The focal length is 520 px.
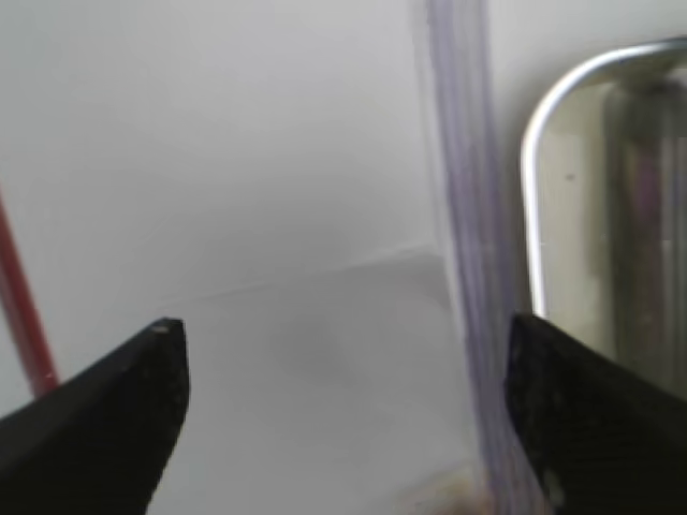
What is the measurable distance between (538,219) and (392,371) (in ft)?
0.256

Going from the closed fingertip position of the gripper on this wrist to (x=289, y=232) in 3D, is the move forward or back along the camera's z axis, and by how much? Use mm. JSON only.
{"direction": "forward", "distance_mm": 65}

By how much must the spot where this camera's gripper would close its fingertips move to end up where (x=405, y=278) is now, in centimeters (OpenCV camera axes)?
(2.1, -1.1, 7.0)

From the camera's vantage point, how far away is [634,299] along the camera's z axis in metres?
0.188

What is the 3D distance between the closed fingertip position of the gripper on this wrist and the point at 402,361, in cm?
8.4

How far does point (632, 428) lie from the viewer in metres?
0.073

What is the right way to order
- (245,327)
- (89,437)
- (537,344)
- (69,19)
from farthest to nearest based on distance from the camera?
(245,327) → (69,19) → (537,344) → (89,437)

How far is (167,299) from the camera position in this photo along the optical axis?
192mm

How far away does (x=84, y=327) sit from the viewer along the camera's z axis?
19.5 centimetres

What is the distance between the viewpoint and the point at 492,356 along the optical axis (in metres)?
0.198

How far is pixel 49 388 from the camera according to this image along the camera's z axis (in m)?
0.202

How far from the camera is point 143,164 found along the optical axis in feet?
0.589

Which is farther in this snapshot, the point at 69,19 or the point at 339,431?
the point at 339,431

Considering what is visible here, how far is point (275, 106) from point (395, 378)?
11.0 centimetres

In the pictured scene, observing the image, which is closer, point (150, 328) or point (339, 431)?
point (150, 328)

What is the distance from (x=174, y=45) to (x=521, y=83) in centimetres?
11.3

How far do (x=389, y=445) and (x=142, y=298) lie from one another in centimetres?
11.1

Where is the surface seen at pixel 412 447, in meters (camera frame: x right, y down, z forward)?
(0.027, 0.085, 0.210)

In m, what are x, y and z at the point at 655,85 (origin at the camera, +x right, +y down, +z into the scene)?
(0.100, -0.047, 0.170)

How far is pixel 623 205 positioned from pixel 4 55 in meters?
0.209

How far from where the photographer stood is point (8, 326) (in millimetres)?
195

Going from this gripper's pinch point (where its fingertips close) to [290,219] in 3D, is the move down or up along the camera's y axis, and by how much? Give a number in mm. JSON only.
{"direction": "up", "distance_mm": 33}

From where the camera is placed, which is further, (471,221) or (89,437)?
(471,221)

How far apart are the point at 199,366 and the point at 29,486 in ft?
0.456

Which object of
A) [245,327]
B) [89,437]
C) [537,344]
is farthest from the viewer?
[245,327]

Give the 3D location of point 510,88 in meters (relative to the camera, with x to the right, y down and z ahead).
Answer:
(0.054, -0.047, 0.173)

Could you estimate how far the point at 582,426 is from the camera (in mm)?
88
